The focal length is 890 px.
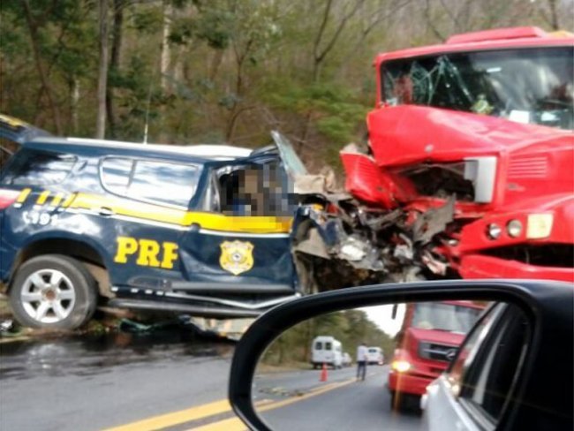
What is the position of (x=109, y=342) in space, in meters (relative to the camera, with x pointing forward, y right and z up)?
(8.44, -1.68, -1.19)

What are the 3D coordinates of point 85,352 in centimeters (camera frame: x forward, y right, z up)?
(788, -178, -121)

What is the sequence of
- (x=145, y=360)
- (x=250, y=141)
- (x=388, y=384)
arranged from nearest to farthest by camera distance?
1. (x=388, y=384)
2. (x=145, y=360)
3. (x=250, y=141)

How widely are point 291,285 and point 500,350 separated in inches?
264

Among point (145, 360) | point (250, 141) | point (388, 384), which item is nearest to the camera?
point (388, 384)

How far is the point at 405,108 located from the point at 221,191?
8.74 ft

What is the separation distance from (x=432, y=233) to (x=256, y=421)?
6903mm

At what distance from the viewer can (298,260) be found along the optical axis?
9000mm

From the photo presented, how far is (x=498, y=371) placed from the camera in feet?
6.82

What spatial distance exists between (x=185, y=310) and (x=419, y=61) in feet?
14.5

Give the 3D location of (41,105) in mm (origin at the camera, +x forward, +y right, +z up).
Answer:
(19875, -5462, 2442)

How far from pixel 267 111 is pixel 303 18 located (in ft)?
11.4

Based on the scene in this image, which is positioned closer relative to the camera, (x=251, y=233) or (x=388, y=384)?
(x=388, y=384)

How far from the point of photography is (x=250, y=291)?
342 inches

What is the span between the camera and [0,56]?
1889 centimetres

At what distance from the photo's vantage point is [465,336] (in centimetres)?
240

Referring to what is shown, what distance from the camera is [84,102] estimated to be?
2094 centimetres

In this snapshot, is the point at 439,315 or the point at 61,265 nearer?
the point at 439,315

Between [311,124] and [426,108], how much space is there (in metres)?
14.0

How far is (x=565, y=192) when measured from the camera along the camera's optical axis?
28.0 ft

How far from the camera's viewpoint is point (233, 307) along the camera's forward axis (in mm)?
8641

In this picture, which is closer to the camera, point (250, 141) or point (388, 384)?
point (388, 384)

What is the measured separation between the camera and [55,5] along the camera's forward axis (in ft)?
53.7
